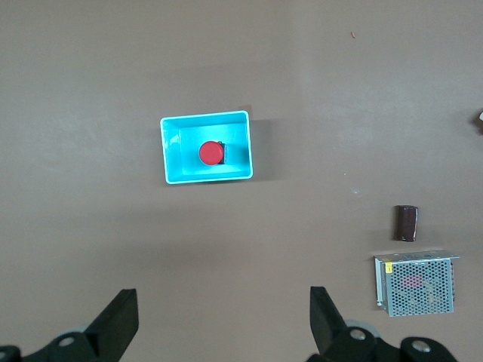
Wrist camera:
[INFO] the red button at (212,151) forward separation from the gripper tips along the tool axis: 12 inches
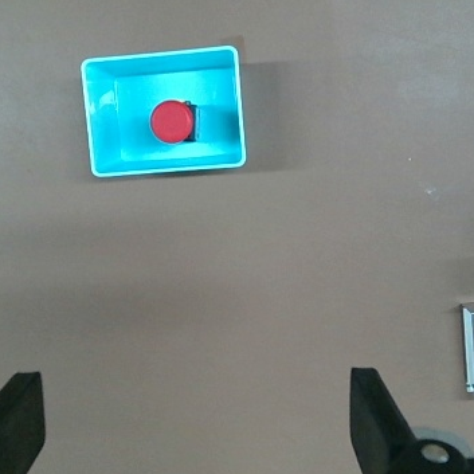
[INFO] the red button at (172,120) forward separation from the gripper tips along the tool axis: 12 inches
